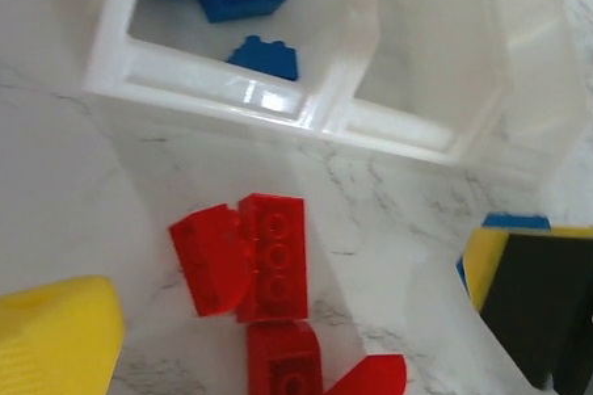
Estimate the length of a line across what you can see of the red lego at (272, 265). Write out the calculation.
True size ≈ 6.3 cm
Edges: (272, 196), (272, 320)
Size in the image = 320 - 196 = 124 px
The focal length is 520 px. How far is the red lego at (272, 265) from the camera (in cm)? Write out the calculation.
Distance from the camera = focal length * true size / size in the image = 520 * 6.3 / 124 = 26.4 cm
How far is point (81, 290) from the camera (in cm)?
8.3
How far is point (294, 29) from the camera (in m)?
0.31
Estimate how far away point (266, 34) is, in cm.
33.0
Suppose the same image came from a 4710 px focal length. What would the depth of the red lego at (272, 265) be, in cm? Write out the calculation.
Distance from the camera = focal length * true size / size in the image = 4710 * 6.3 / 124 = 239.3 cm
